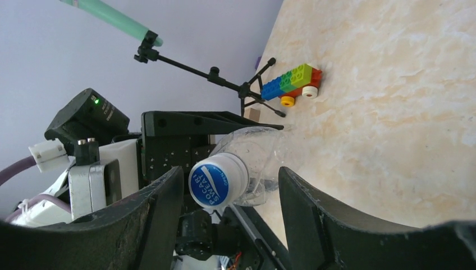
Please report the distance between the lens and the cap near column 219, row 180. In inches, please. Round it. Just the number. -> 6
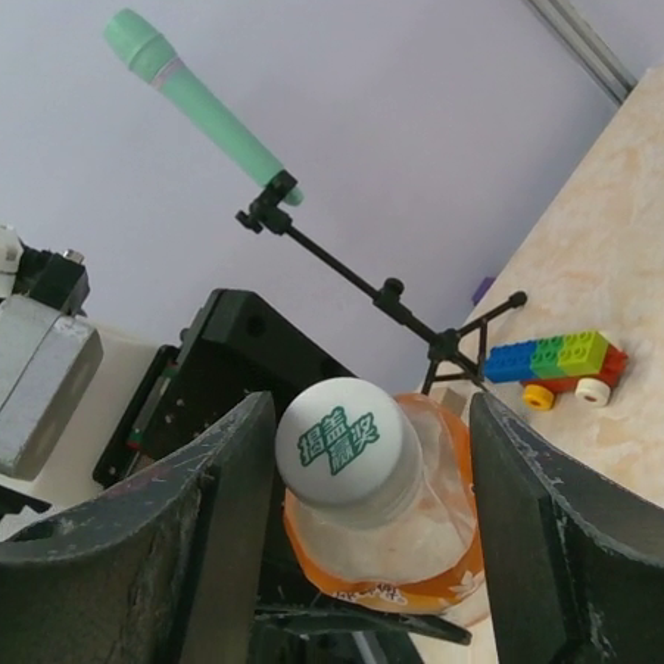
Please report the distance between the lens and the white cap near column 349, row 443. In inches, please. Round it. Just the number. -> 5
